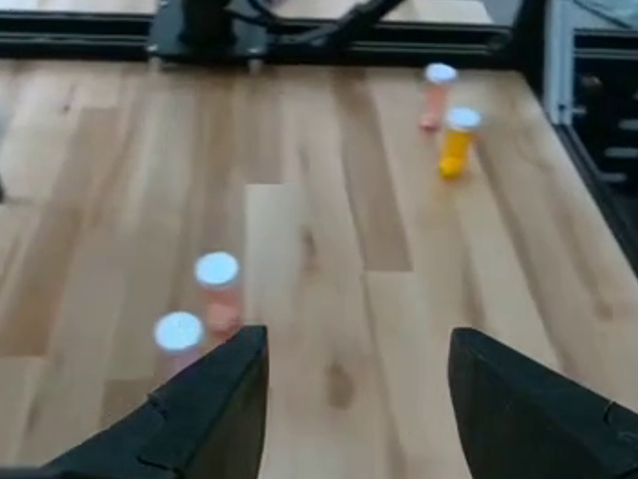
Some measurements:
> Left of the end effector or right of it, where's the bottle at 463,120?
right
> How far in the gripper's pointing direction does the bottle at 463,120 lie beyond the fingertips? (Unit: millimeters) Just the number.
415
